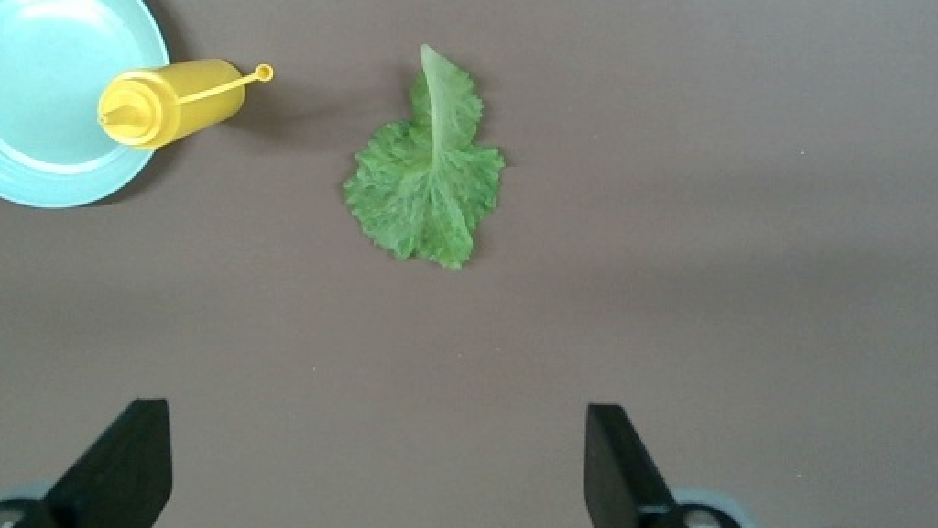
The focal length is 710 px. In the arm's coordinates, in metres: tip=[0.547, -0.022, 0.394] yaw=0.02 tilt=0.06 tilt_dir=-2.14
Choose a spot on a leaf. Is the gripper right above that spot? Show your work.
Leaf: pixel (420, 191)
Where the gripper would land: (427, 159)
Error right in the image ≈ -0.007 m
Error up in the image ≈ -0.026 m
Image right, in the arm's axes = (cos(yaw), sin(yaw)) = (cos(0.02), sin(0.02)) = (1.000, 0.020)
Image up, in the arm's axes = (-sin(yaw), cos(yaw)) = (-0.020, 1.000)
Move = error right × image right + error up × image up = -0.007 × (1.000, 0.020) + (-0.026) × (-0.020, 1.000) = (-0.006, -0.026) m
Goal = tip + move = (0.547, -0.022) + (-0.006, -0.026) = (0.541, -0.048) m
Length of the move = √((-0.006)² + (-0.026)²) = 0.027 m
Lined up (within 0.02 m)? 0.027 ≥ 0.02, so no
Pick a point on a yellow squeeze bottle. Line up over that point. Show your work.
Yellow squeeze bottle: pixel (152, 105)
Where the gripper would land: (427, 159)
Error right in the image ≈ -0.151 m
Error up in the image ≈ 0.055 m
Image right, in the arm's axes = (cos(yaw), sin(yaw)) = (cos(0.02), sin(0.02)) = (1.000, 0.020)
Image up, in the arm's axes = (-sin(yaw), cos(yaw)) = (-0.020, 1.000)
Move = error right × image right + error up × image up = -0.151 × (1.000, 0.020) + 0.055 × (-0.020, 1.000) = (-0.152, 0.052) m
Goal = tip + move = (0.547, -0.022) + (-0.152, 0.052) = (0.395, 0.030) m
Length of the move = √((-0.152)² + 0.052²) = 0.161 m
Lined up before moving (within 0.02 m)? 0.161 ≥ 0.02, so no
